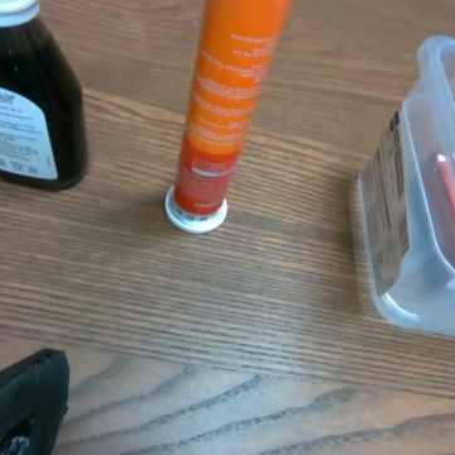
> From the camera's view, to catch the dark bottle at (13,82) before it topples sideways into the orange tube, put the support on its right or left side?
right
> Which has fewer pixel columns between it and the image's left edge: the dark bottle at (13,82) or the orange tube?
the dark bottle
